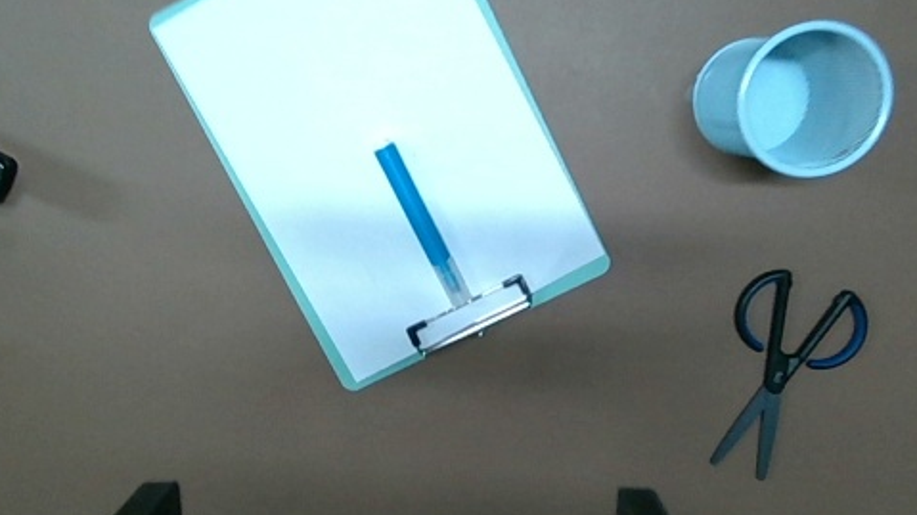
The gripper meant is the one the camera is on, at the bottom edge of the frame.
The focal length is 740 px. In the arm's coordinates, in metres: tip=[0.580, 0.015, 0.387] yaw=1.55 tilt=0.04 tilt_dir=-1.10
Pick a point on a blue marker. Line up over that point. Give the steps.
Blue marker: at (425, 232)
Where the gripper would land: (450, 249)
Offset right in the picture ≈ -0.017 m
Offset up in the picture ≈ 0.014 m
Picture right, in the arm's axes = (cos(yaw), sin(yaw)) = (cos(1.55), sin(1.55)) = (0.021, 1.000)
Picture up, in the arm's axes = (-sin(yaw), cos(yaw)) = (-1.000, 0.021)
Move = offset right × picture right + offset up × picture up = -0.017 × (0.021, 1.000) + 0.014 × (-1.000, 0.021) = (-0.014, -0.017) m
Goal = tip + move = (0.580, 0.015) + (-0.014, -0.017) = (0.566, -0.002) m
Length of the move = √((-0.014)² + (-0.017)²) = 0.022 m
Already lined up (within 0.02 m)? 0.022 ≥ 0.02, so no
